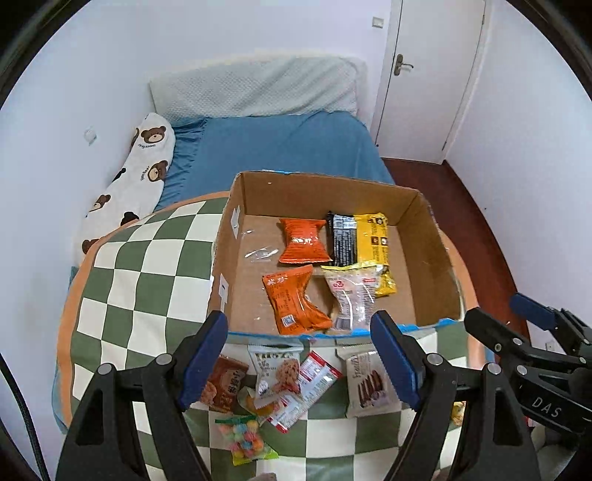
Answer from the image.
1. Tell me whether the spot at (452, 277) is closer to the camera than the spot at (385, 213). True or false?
true
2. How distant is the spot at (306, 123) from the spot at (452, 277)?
Around 131.9 cm.
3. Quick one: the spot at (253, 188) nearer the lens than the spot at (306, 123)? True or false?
true
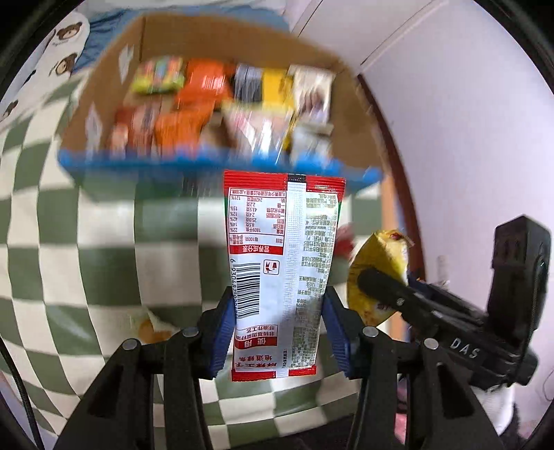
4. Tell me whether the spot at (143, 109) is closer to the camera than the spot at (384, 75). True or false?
true
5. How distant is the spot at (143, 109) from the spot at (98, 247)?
Around 18.9 cm.
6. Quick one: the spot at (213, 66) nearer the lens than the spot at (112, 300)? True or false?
false
